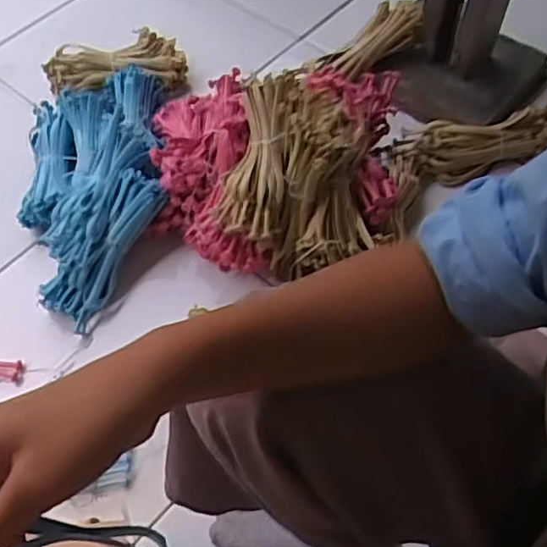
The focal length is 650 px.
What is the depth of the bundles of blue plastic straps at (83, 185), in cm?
90.1
